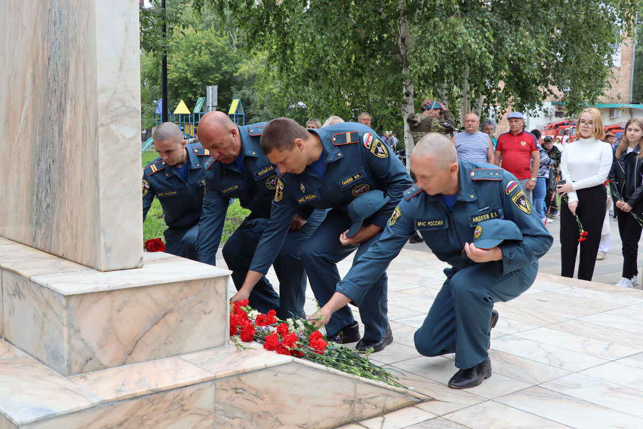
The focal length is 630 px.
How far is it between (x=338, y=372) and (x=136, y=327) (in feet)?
3.24

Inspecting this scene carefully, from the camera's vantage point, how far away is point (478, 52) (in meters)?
11.0

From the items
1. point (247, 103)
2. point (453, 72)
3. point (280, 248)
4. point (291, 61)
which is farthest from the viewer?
point (247, 103)

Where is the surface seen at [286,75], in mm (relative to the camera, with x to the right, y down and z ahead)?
(-786, -3150, 14281)

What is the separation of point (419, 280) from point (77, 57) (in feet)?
14.9

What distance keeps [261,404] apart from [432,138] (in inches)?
65.7

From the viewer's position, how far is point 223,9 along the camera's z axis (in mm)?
13125

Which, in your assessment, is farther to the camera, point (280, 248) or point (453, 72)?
point (453, 72)

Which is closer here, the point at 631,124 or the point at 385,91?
the point at 631,124

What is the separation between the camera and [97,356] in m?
2.65

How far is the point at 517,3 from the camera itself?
41.9 feet

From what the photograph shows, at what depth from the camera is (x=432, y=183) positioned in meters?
3.43

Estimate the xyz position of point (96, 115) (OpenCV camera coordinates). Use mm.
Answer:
(-1008, -442, 2809)

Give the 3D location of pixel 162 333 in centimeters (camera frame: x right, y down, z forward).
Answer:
(-72, 54, 283)

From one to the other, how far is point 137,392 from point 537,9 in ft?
41.4

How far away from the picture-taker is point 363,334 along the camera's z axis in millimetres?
4695

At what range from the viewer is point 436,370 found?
394 centimetres

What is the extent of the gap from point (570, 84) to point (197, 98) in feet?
109

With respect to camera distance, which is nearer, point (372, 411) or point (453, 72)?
point (372, 411)

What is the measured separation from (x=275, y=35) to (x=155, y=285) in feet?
38.1

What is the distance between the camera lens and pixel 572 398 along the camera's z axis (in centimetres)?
346

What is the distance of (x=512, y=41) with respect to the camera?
1185cm

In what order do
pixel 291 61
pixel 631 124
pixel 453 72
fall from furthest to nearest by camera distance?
pixel 291 61 > pixel 453 72 > pixel 631 124
